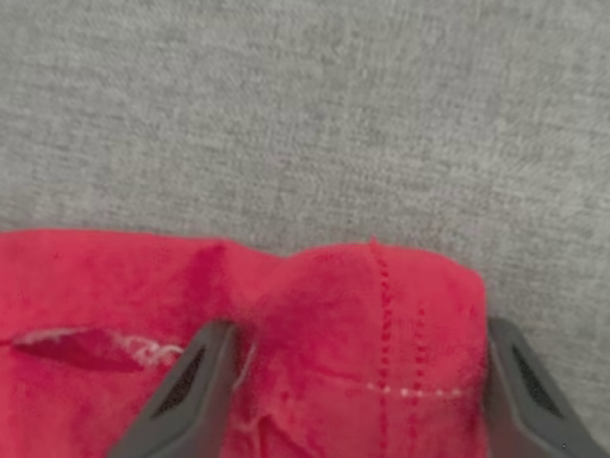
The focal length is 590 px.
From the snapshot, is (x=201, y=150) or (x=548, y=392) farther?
(x=201, y=150)

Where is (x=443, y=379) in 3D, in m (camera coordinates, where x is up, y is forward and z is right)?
(-0.023, 0.087, 0.021)

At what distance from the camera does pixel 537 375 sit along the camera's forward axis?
84 millimetres

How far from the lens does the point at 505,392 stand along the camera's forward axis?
8.2 cm

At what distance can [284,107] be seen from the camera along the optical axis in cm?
10.8

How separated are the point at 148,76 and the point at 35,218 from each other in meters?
0.033

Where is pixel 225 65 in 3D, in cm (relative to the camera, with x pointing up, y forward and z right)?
(3.0, 11.0, -1.5)

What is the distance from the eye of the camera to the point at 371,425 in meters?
0.087

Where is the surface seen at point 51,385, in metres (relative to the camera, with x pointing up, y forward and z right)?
(-0.026, 0.099, -0.042)

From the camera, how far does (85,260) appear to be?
0.333ft

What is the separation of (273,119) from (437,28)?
3.4 centimetres

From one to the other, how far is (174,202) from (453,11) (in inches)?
2.42

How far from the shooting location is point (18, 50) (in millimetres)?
116

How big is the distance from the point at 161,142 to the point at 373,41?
4.3cm

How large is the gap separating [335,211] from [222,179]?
21 mm

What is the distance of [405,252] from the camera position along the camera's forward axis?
92 mm

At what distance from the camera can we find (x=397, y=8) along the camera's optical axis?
4.26 inches

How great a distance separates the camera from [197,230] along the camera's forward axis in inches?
4.19

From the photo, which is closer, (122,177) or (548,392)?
(548,392)

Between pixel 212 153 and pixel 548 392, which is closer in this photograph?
pixel 548 392

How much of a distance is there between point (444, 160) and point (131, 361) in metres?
0.063
